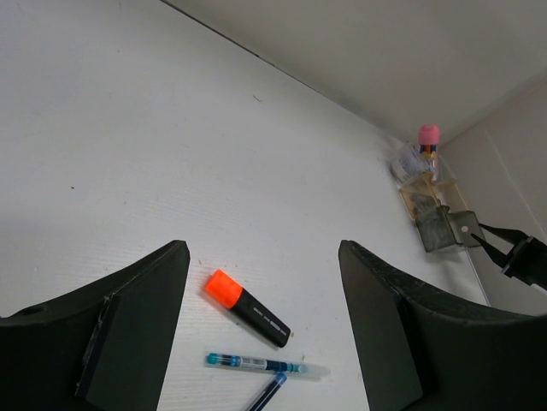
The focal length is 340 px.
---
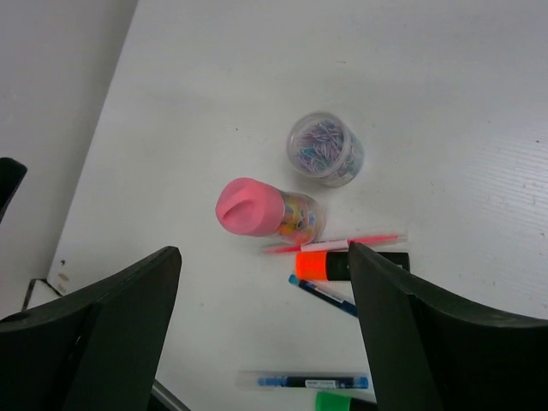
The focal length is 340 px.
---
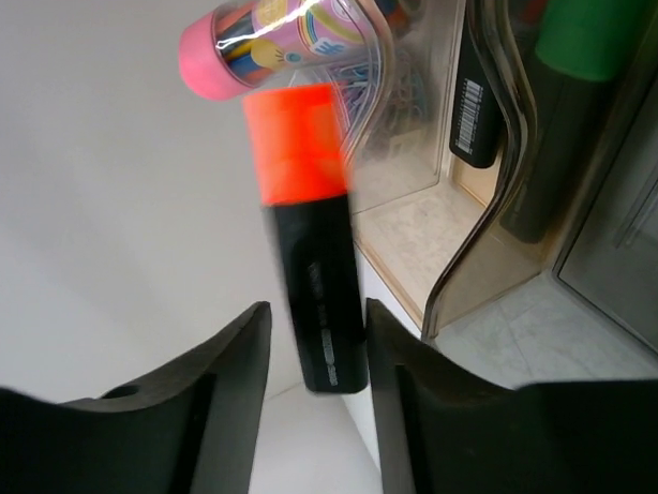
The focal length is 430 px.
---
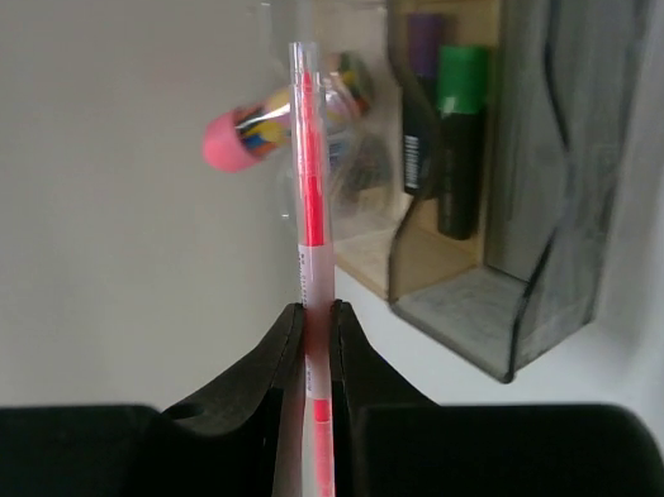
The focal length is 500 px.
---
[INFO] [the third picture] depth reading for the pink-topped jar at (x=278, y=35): 7.3 inches
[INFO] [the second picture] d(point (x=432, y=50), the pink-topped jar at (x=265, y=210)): 8.8 inches
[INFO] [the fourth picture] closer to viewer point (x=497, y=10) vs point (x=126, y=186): point (x=497, y=10)
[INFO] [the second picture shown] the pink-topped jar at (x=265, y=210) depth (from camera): 9.3 inches
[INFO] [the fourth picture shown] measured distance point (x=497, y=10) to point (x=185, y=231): 14.2 inches
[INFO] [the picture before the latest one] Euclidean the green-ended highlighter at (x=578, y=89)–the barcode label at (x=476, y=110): 1.9 inches
